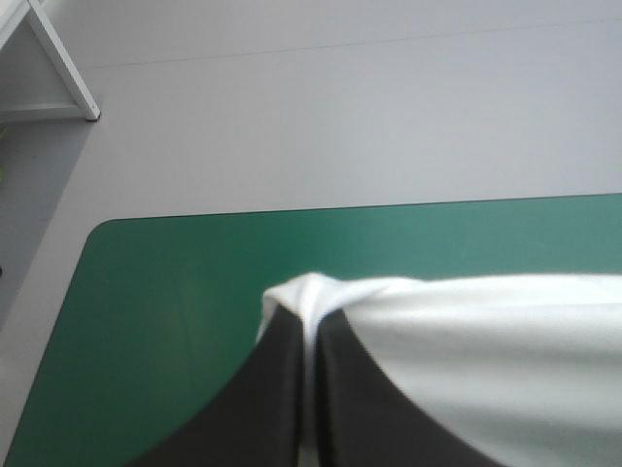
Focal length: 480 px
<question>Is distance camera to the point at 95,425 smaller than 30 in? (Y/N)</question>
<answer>Y</answer>
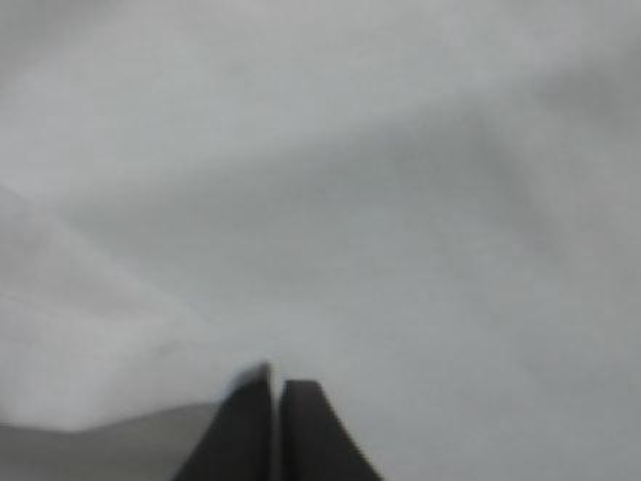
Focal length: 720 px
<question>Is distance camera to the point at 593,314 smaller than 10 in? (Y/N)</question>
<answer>Y</answer>
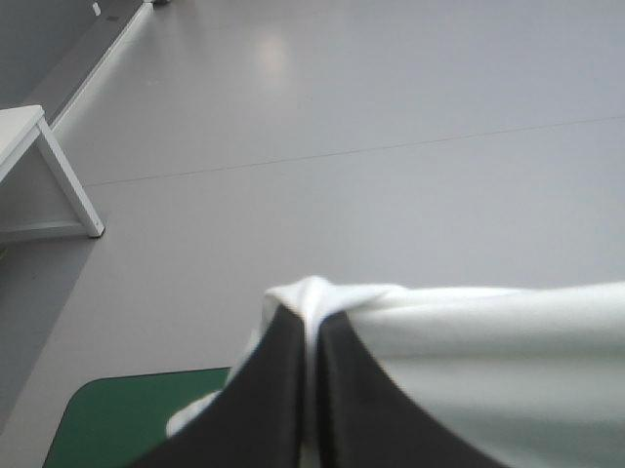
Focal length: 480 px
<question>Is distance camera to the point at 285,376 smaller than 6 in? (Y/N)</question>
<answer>Y</answer>
